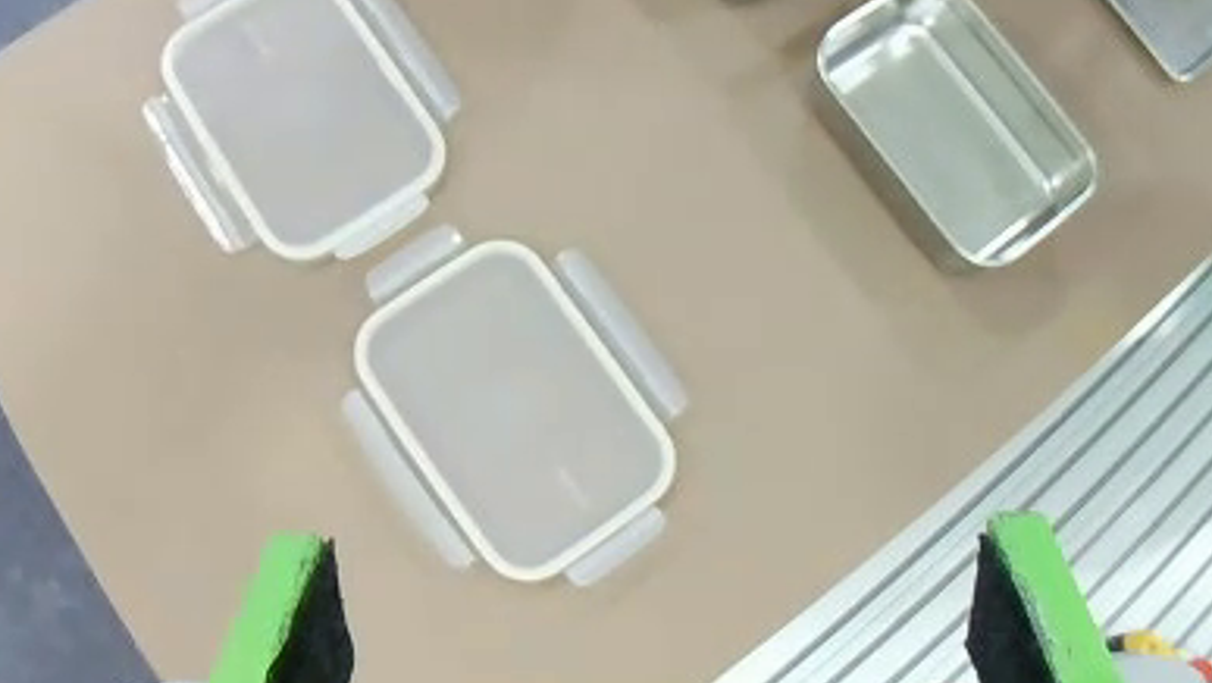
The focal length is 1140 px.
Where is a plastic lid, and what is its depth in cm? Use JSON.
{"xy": [496, 386], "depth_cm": 66.6}
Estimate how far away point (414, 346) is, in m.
0.67
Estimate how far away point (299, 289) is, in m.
0.67
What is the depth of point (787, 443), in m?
0.68
